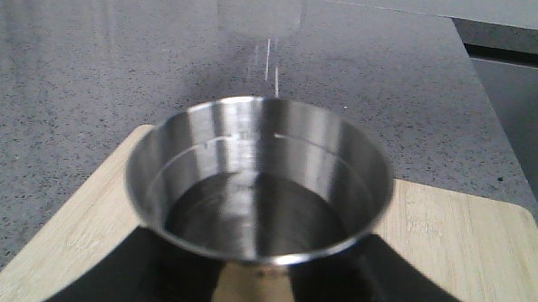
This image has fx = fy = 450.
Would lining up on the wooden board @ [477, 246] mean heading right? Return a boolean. True
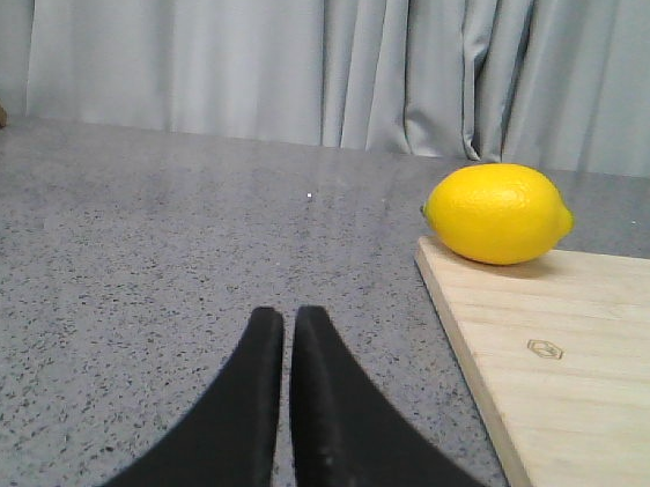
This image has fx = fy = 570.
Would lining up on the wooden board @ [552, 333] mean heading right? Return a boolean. True
